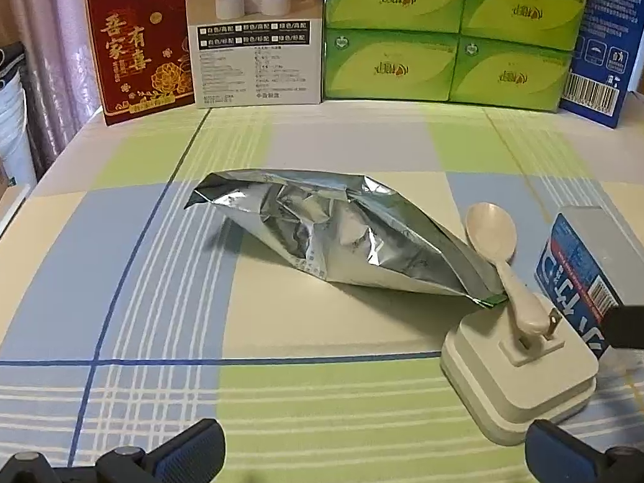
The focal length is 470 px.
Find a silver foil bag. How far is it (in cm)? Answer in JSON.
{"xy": [341, 228], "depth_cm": 23.1}
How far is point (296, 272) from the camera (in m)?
0.268
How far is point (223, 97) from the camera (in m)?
0.418
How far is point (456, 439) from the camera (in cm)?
20.2
